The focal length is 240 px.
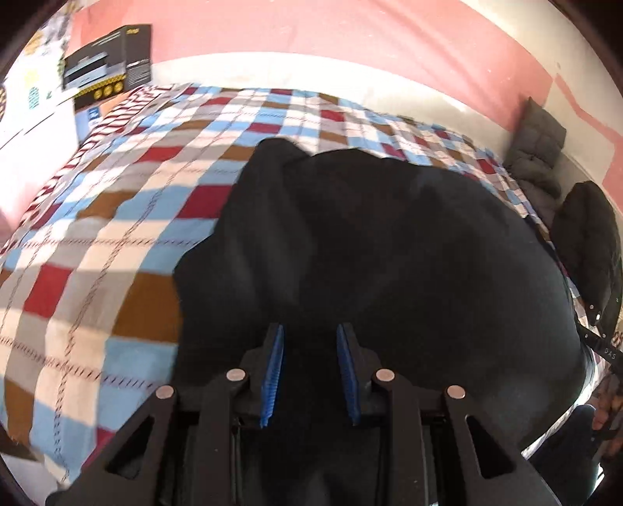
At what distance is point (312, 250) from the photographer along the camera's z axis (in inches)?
6.54

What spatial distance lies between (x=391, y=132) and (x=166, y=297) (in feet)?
2.269

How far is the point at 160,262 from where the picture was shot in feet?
0.650

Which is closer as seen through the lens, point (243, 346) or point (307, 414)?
point (307, 414)

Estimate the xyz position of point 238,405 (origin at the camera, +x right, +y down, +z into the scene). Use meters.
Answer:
(-0.022, 0.043, 0.064)

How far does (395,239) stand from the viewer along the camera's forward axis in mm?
171

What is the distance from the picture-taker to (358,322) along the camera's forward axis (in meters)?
0.140

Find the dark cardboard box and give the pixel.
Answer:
[109,66]

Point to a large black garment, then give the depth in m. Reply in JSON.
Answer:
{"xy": [389, 253], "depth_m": 0.164}

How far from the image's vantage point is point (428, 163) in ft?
1.731

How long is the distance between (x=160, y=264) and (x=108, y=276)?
0.195 ft

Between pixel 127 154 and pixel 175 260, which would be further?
pixel 127 154

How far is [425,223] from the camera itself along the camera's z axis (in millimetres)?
178

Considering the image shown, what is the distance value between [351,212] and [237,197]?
9.4cm

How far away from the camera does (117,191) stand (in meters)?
0.249

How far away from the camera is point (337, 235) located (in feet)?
0.566

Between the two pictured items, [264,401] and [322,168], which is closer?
[264,401]

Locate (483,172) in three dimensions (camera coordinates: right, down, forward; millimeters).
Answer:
(630, -341, 640)

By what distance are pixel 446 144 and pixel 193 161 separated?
0.817 meters
